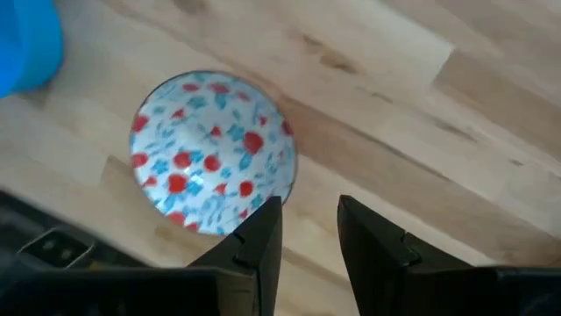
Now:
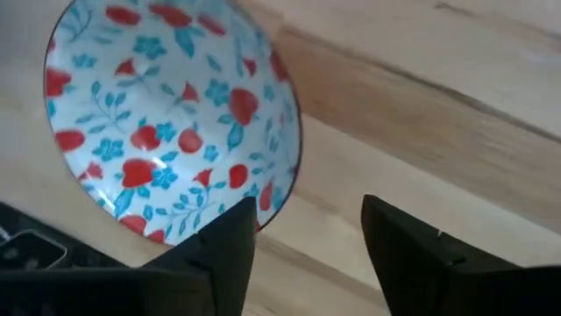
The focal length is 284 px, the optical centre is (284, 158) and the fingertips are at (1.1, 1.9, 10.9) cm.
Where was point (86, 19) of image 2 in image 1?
[170, 89]
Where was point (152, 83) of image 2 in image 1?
[191, 124]
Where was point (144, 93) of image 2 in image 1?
[185, 130]
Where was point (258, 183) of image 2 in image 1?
[261, 194]
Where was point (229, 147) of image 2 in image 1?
[239, 169]
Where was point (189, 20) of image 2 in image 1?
[228, 91]
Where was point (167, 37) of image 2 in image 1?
[210, 97]
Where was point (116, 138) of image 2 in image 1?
[164, 159]
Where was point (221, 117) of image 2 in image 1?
[236, 148]
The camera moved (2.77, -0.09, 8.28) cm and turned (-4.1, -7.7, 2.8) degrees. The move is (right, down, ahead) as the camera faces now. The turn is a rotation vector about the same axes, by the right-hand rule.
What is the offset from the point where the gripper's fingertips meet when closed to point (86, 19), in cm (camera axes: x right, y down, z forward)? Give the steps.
Match in image 1: (170, 89)
Lens distortion: small
Corrected for the turn = (170, 89) rotated by (4.1, 7.7, -2.8) degrees = (207, 75)
Disparity in x = 207 - 86 = 121 px
Pixels from centre = 207 - 284 = -77 px
Depth = (focal length × move right - pixels from centre × move ahead) / disparity = (284 × 2.77 - (-77) × 8.28) / 121 = (786.68 - (-637.56)) / 121 = 1424.24 / 121 = 11.8 cm
Right of the camera ≈ -8.4 cm
Down from the camera ≈ -5.8 cm
Offset = (right, down, depth) - fingertips = (-8.4, -5.8, 11.8) - (1.1, 1.9, 10.9) = (-9.5, -7.7, 0.9) cm
Between the fingers? no
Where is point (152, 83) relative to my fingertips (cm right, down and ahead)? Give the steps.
Match in image 1: (191, 124)
Lens distortion: small
Corrected for the turn = (191, 124) rotated by (4.1, 7.7, -2.8) degrees = (229, 108)
Disparity in x = 229 - 152 = 77 px
Pixels from centre = 229 - 284 = -55 px
Depth = (focal length × move right - pixels from centre × move ahead) / disparity = (284 × 2.77 - (-55) × 8.28) / 77 = (786.68 - (-455.4)) / 77 = 1242.08 / 77 = 16.1 cm
Right of the camera = (x - centre x) × depth / focal length = (152 - 284) × 16.1 / 284 = -7.5 cm
Down from the camera = (y - centre y) × depth / focal length = (83 - 158) × 16.1 / 284 = -4.3 cm
Offset = (right, down, depth) - fingertips = (-7.5, -4.3, 16.1) - (1.1, 1.9, 10.9) = (-8.6, -6.2, 5.2) cm
Between the fingers? no
